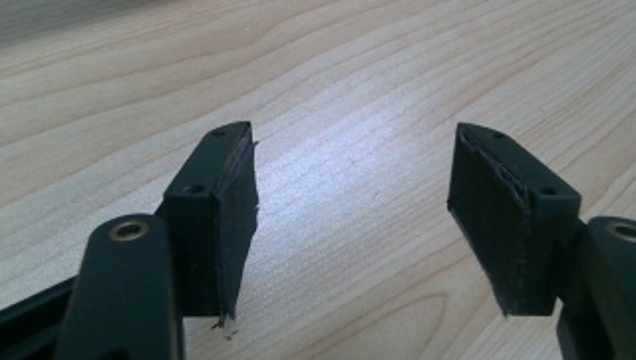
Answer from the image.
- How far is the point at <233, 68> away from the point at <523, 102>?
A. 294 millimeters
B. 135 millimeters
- B.
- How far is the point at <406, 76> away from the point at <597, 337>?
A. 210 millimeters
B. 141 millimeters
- B.
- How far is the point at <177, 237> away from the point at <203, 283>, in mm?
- 11 millimeters
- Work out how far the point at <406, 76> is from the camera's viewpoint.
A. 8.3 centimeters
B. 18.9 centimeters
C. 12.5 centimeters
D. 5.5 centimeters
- B.
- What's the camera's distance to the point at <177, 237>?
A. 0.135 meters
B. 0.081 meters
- B.
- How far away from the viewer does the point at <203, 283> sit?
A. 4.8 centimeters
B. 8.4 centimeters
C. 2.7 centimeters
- B.
